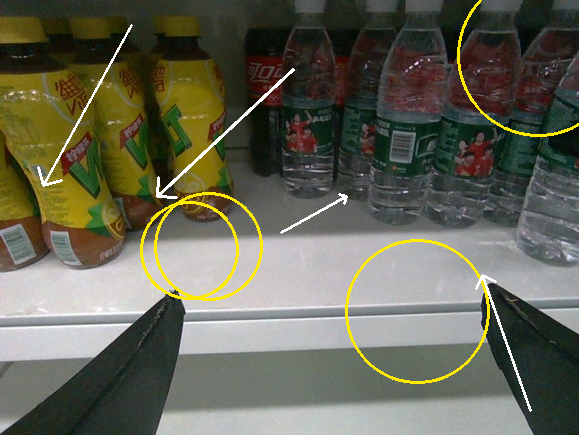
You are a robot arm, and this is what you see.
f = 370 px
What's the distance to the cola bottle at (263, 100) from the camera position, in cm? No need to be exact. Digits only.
46
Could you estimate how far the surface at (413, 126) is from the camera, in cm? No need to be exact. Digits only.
35
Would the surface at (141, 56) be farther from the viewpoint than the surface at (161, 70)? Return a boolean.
true
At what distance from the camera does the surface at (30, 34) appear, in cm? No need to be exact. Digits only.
25
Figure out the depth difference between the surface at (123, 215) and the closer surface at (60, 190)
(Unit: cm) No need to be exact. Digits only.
8
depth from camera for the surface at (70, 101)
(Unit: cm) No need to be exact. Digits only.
27
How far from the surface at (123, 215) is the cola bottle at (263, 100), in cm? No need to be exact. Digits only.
22
